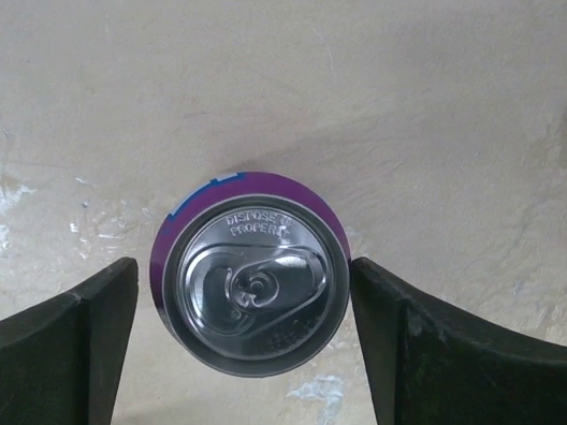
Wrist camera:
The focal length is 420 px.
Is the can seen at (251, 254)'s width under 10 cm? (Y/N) Y
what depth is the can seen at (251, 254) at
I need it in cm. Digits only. 12.1
